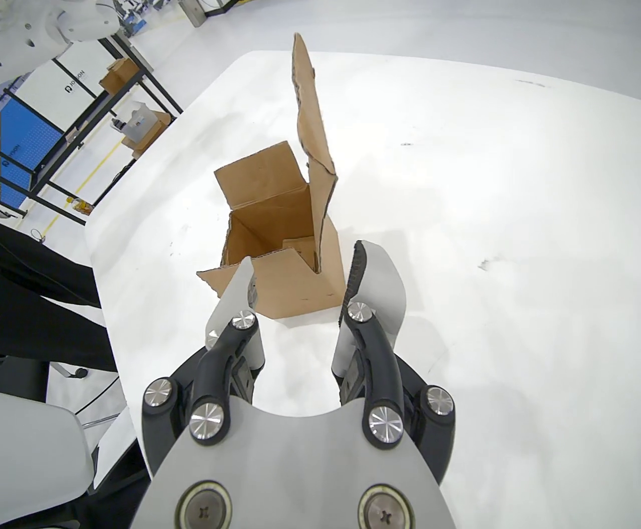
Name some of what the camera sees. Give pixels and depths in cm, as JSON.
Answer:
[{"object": "cardboard carton", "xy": [273, 235], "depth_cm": 25.2}]

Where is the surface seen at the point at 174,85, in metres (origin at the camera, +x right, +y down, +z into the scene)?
(-1.346, -1.878, 2.451)

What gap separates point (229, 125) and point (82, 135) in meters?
1.062

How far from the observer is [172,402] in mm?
70

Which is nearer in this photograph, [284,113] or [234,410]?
[234,410]

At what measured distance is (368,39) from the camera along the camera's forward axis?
150.9cm

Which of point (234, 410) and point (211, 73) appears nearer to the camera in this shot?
point (234, 410)

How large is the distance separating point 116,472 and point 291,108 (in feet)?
3.186

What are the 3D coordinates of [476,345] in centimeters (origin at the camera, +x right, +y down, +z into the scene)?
(12.9, 6.1, 16.7)

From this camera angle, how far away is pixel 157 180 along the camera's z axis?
1.562ft

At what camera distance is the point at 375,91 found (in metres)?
0.320

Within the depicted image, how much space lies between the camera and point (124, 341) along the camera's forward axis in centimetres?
32.9

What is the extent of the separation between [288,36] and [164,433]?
2767 mm

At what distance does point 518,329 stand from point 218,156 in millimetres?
463

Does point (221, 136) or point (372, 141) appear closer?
point (372, 141)

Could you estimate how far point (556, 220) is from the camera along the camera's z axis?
0.172m

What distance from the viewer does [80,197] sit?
7.363 ft

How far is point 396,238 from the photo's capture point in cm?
22.6
